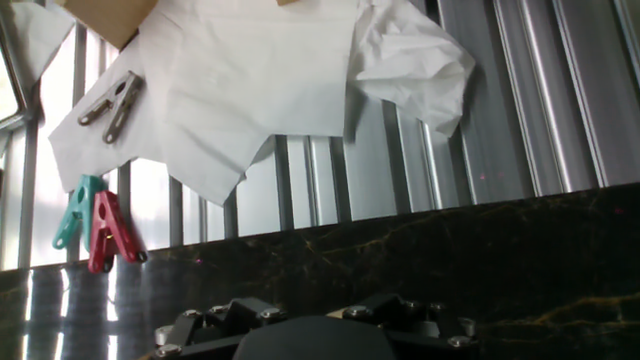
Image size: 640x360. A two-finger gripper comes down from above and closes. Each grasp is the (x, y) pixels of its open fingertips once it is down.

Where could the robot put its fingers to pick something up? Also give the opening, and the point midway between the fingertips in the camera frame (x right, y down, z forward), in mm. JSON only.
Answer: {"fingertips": [[89, 286], [120, 180]], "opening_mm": 77, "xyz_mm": [-157, 41, 327]}

